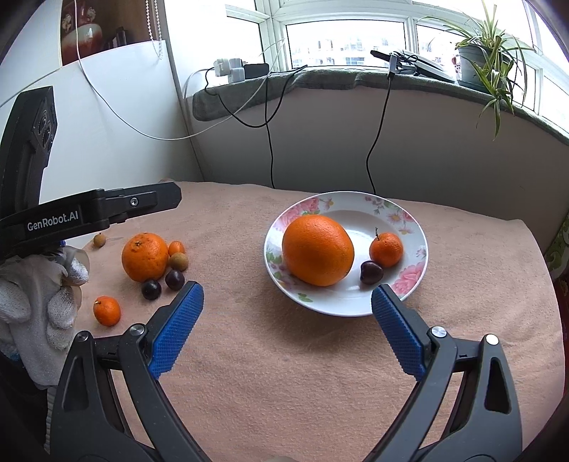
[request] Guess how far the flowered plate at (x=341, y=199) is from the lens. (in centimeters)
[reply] 29.1 cm
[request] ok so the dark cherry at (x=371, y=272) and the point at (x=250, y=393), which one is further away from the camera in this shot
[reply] The dark cherry at (x=371, y=272)
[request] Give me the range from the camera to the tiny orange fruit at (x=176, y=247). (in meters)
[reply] 0.282 m
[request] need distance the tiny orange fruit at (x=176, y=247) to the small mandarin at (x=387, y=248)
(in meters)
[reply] 0.269 m
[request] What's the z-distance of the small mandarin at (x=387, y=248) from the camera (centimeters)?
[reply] 20.3 cm
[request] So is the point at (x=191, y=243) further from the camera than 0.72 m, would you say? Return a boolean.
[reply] False
